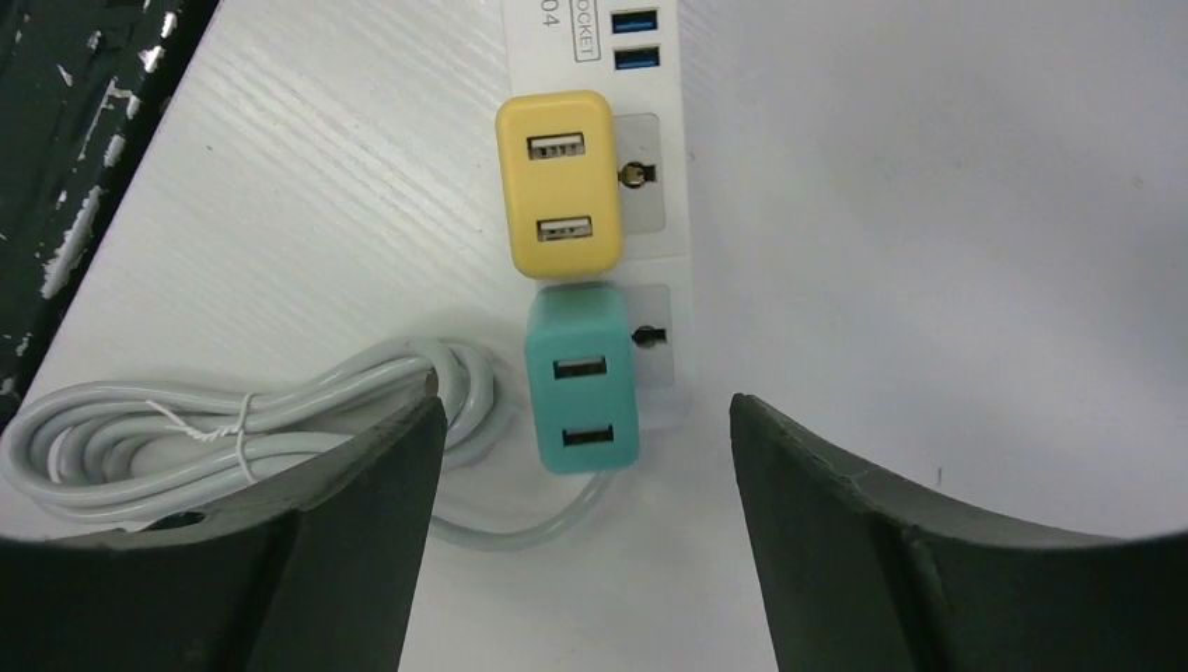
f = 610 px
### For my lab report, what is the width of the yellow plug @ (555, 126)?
Probably around 2.5 cm.

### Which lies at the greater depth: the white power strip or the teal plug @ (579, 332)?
The white power strip is the more distant one.

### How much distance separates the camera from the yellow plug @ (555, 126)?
It's 13.0 cm away.

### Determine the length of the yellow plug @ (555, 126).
Probably 3.9 cm.

